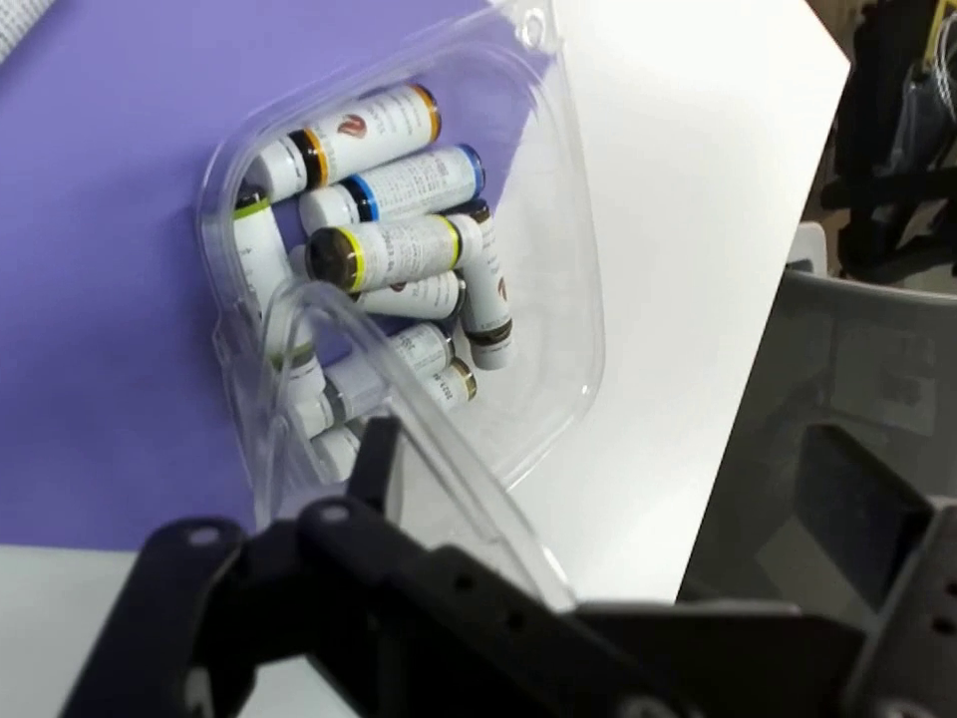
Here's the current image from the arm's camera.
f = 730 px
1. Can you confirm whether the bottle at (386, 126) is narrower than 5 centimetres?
yes
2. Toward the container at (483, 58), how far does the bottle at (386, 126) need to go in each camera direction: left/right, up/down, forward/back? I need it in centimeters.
3.8 centimetres right, 4.6 centimetres up and 4.8 centimetres forward
